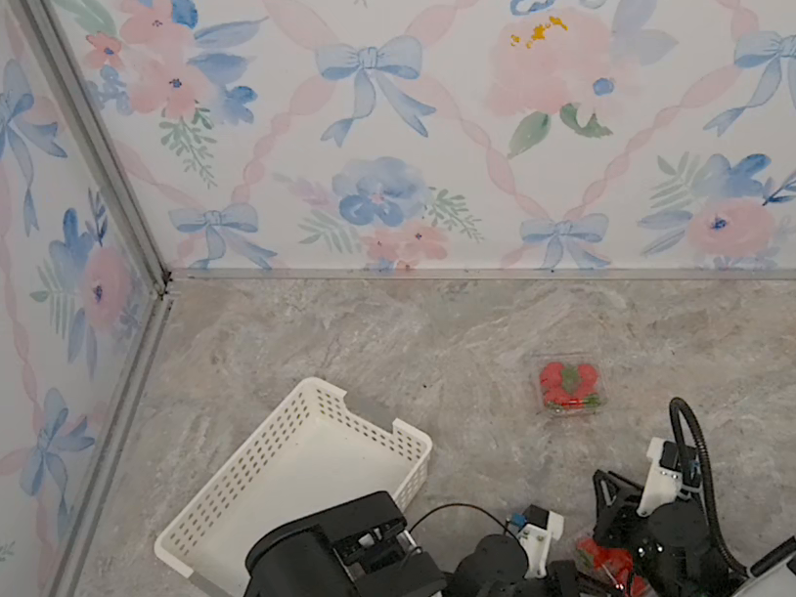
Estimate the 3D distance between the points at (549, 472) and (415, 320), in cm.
33.8
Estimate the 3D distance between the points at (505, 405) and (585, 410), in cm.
11.7
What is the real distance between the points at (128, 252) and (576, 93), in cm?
74.9
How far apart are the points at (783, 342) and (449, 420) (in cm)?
54.5
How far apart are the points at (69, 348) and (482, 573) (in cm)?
67.6
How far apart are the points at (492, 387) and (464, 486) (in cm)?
17.2
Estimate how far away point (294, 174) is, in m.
1.12
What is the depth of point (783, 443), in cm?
103.9
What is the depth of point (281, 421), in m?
0.98
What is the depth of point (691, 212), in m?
1.19
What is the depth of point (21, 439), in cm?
91.4
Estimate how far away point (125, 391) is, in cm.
114.1
